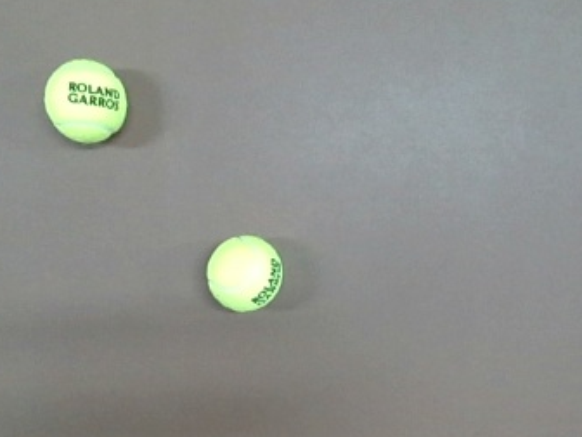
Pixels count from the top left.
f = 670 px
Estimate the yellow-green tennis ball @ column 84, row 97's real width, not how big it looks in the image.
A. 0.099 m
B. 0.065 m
B. 0.065 m
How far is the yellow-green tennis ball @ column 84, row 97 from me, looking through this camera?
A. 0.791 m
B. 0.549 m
B. 0.549 m
